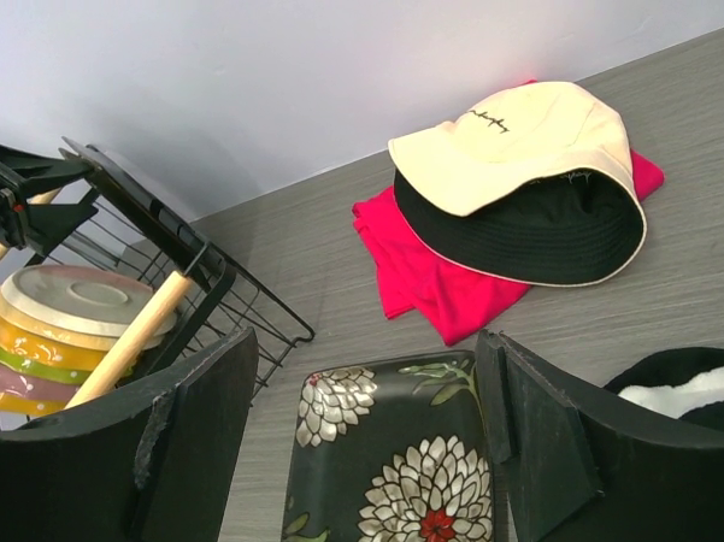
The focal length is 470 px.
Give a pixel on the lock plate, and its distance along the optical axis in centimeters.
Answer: I don't see the lock plate anywhere in the frame.
